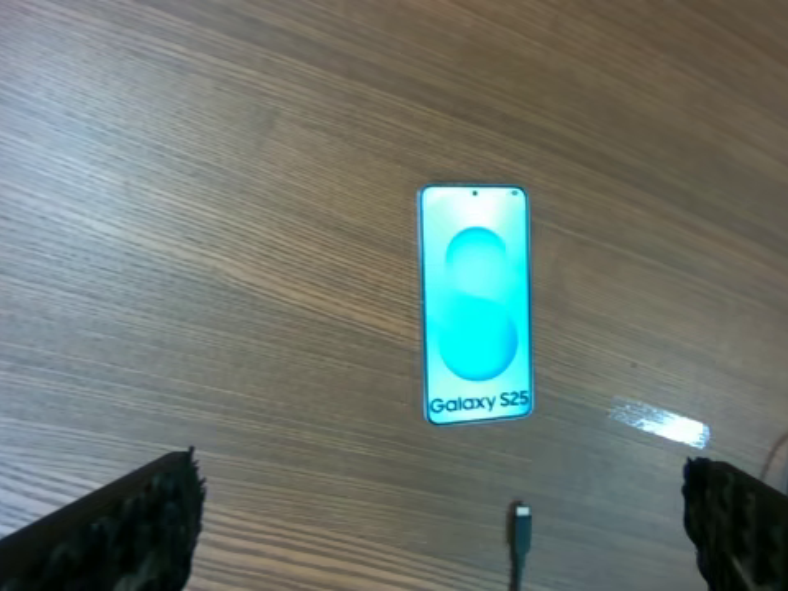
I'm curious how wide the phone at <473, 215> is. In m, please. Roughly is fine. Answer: Maybe 0.07 m.
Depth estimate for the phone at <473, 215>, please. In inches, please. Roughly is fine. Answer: 13 in, roughly.
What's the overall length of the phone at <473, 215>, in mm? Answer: 144 mm.
